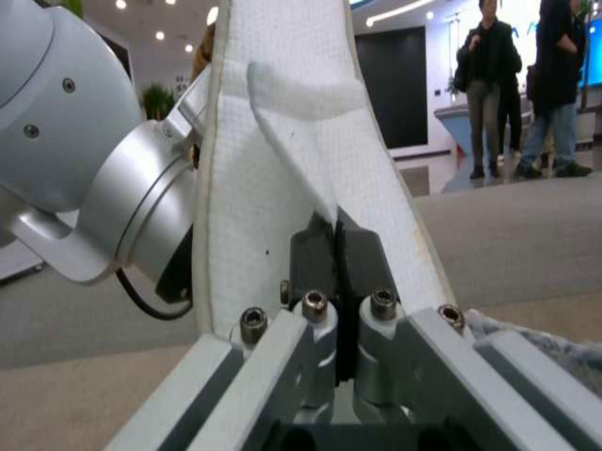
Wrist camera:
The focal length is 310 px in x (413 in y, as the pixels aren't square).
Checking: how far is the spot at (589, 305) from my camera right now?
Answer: Around 99.7 cm
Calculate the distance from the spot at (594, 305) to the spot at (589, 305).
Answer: Around 1.3 cm
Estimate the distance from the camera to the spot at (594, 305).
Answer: Around 99.2 cm
